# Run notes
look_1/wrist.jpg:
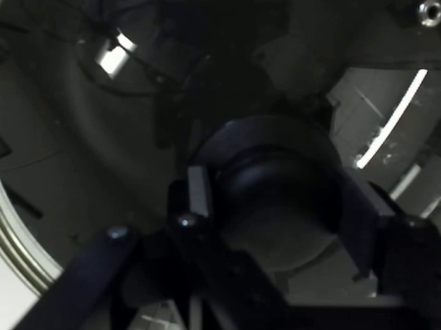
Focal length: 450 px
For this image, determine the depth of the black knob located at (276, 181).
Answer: Estimated at 5.9 inches.
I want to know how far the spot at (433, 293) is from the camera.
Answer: Approximately 3.8 inches.
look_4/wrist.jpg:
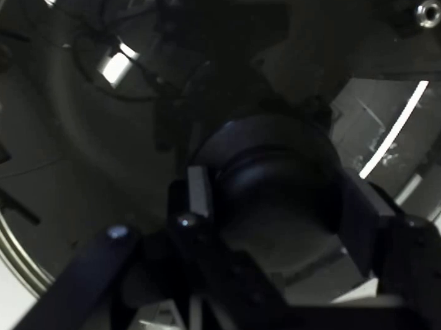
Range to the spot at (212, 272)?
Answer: That's 3.9 inches.
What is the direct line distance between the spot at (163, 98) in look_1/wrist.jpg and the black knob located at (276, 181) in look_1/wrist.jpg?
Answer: 5.9 inches
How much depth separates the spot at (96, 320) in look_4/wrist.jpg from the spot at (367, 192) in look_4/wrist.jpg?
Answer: 2.4 inches more distance.
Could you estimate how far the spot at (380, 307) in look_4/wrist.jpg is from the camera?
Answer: Somewhere near 4.0 inches.
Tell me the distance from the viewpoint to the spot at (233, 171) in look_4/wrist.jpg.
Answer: That's 6.2 inches.
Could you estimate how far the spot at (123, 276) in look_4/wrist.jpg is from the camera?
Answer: About 4.1 inches.
